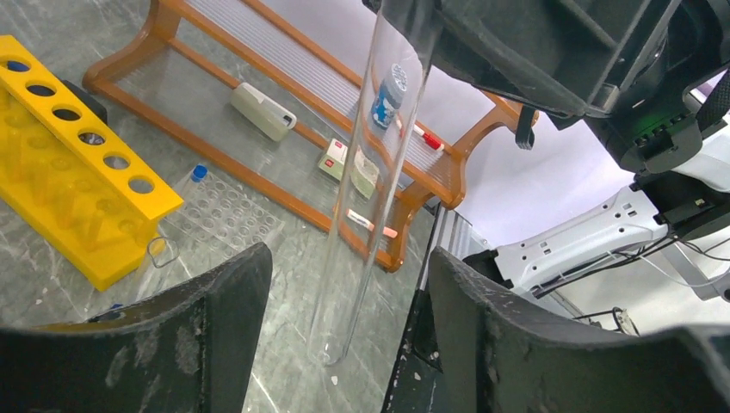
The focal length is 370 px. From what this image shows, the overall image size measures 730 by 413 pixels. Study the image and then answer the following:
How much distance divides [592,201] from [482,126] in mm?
340

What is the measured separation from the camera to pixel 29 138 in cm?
37.7

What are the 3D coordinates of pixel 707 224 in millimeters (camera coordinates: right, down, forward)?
(378, 18, 404)

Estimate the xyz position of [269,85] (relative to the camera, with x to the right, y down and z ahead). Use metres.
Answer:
(-0.180, -0.233, 0.701)

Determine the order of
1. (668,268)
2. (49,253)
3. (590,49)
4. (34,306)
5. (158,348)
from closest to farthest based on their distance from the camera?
1. (158,348)
2. (590,49)
3. (34,306)
4. (49,253)
5. (668,268)

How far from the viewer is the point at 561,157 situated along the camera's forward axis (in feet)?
2.300

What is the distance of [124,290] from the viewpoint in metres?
0.368

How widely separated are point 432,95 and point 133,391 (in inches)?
27.84

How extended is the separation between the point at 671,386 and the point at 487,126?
0.559 m

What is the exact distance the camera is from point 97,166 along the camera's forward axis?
32.9 centimetres

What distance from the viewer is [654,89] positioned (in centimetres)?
22.2

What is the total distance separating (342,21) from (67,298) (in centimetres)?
59.4

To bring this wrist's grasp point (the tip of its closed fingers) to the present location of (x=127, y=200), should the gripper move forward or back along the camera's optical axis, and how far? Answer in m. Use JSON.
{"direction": "forward", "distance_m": 0.180}

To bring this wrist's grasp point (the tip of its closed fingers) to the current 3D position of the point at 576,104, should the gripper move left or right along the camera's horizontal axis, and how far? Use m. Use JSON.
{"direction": "right", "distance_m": 0.078}

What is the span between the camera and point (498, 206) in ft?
2.636

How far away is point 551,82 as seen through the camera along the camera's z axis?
0.377 feet

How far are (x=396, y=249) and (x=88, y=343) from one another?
56.2 cm

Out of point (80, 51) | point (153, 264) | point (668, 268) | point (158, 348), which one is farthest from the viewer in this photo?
point (668, 268)

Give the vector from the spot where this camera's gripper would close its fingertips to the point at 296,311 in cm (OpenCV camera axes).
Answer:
(-7.9, 11.1, 31.8)

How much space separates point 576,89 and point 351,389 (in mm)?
426

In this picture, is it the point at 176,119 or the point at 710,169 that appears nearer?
the point at 710,169

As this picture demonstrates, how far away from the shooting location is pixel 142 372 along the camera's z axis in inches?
2.43

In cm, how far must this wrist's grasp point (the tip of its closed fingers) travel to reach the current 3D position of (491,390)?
8.3

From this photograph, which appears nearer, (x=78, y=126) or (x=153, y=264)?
(x=78, y=126)

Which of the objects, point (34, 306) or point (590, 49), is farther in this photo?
point (34, 306)

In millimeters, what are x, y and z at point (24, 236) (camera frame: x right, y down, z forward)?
(-319, 26, 345)

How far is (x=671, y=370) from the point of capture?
3.6 centimetres
